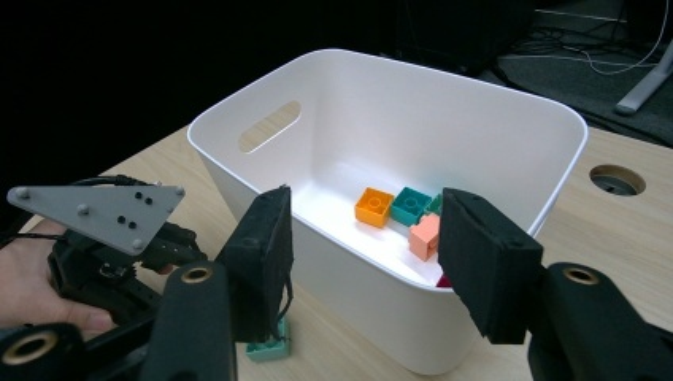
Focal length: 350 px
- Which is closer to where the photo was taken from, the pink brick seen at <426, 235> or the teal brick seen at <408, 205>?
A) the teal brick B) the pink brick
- B) the pink brick
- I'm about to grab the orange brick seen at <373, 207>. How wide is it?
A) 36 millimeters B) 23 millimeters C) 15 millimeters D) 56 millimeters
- A) 36 millimeters
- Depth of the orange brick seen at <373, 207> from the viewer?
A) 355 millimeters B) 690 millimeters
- A) 355 millimeters
